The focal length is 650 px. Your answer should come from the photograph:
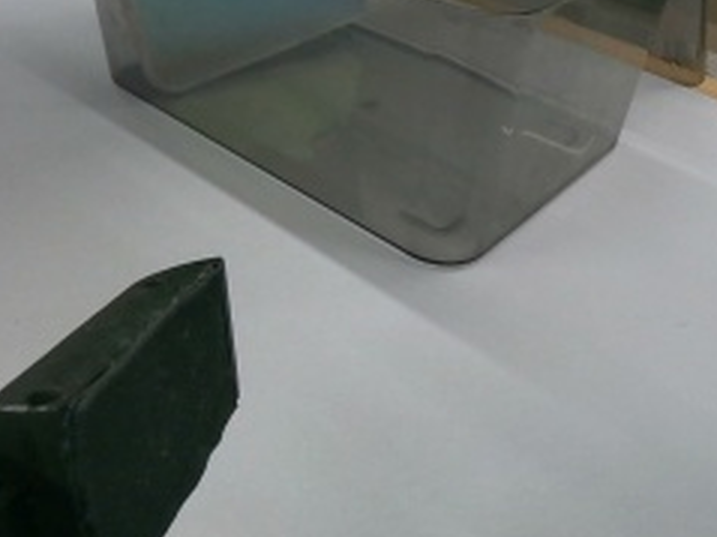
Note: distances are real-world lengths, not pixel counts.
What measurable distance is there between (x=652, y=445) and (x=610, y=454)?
1.5 centimetres

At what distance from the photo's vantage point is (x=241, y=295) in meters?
0.234

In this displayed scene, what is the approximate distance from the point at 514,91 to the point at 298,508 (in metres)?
0.138

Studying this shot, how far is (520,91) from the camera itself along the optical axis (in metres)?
0.206

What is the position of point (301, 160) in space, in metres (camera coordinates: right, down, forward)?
(-0.022, -0.044, 0.269)

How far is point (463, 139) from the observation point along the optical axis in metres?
0.214

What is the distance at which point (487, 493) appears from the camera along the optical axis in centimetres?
17.6

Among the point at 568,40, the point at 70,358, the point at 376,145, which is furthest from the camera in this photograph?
the point at 376,145

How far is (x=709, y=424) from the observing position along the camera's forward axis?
0.194m

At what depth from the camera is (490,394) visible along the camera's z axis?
202 millimetres

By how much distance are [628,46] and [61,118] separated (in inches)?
10.06

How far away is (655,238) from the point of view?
267 mm

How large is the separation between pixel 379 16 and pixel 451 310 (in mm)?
102

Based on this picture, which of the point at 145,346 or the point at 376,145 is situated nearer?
the point at 145,346

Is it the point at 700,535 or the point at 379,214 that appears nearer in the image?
the point at 700,535

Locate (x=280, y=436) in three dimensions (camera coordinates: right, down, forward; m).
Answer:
(-0.021, 0.047, 0.190)

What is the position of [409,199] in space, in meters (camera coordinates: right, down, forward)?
(0.019, -0.025, 0.238)

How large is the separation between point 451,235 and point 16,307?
0.475ft

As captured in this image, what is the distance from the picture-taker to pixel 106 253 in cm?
24.8

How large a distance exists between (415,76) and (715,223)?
167 millimetres

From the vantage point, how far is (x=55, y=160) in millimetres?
292

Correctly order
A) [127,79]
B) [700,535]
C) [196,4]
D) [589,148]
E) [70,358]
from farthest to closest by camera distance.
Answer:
[127,79], [589,148], [196,4], [700,535], [70,358]

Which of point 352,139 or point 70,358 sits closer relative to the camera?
point 70,358
